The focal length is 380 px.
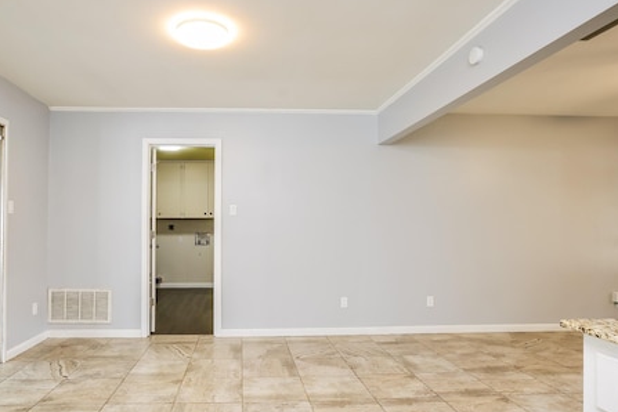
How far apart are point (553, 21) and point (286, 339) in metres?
3.34

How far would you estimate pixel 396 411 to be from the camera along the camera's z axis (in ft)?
8.20

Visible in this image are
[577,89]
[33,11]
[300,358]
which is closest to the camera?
[33,11]

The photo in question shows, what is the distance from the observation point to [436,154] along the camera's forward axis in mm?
4630

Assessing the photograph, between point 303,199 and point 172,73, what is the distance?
1874mm

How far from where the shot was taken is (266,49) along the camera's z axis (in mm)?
2849

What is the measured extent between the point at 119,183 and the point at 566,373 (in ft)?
14.9

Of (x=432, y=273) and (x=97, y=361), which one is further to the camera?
(x=432, y=273)

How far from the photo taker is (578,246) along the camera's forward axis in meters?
4.87

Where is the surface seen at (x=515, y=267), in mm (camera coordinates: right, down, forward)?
(2314, 728, 4696)

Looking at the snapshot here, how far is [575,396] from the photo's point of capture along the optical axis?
115 inches

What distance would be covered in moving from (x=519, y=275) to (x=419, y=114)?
2.44 metres

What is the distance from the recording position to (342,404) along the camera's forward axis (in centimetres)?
256

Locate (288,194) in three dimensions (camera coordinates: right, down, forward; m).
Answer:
(-0.26, -0.12, 4.30)

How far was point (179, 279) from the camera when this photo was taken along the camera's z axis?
751cm

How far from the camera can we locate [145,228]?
3971 mm

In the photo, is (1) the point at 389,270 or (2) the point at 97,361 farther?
(1) the point at 389,270

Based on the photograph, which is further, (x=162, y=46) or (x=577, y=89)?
(x=577, y=89)

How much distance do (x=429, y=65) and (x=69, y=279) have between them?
4034mm

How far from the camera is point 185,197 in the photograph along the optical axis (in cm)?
725

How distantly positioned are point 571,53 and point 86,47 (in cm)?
358

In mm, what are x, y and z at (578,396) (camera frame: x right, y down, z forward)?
(1916, 1384, 2943)

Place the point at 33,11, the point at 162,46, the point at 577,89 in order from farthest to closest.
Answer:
the point at 577,89
the point at 162,46
the point at 33,11
